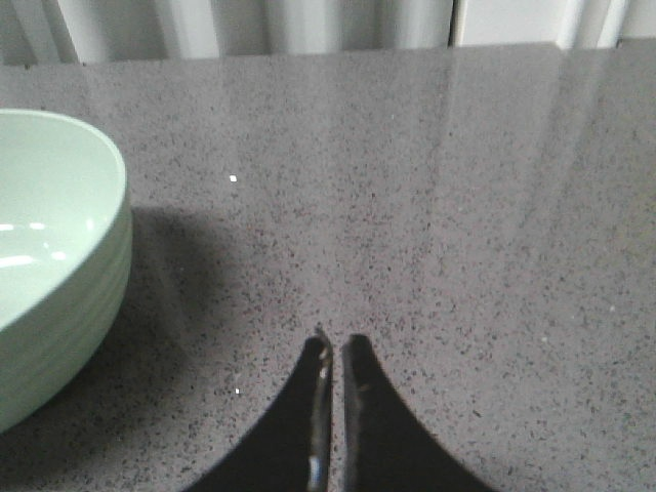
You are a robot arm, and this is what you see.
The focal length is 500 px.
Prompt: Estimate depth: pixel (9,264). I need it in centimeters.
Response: 30.7 centimeters from the camera.

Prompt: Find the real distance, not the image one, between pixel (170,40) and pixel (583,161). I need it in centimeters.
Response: Looks like 46.4 centimeters.

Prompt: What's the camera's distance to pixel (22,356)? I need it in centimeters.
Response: I'd estimate 18.1 centimeters.

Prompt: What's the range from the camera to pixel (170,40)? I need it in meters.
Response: It's about 0.591 meters away.

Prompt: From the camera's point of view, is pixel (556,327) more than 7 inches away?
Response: Yes

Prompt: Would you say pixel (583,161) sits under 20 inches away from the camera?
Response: Yes

